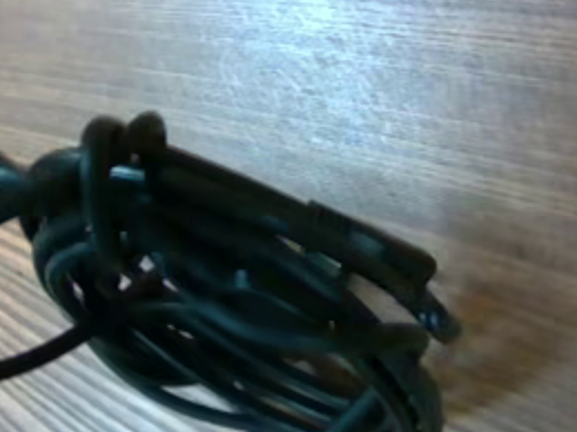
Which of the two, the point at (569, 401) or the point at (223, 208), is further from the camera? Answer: The point at (569, 401)
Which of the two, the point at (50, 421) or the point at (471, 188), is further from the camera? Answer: The point at (50, 421)
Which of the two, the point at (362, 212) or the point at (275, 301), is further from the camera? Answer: The point at (362, 212)
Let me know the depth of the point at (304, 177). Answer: 24.7 centimeters
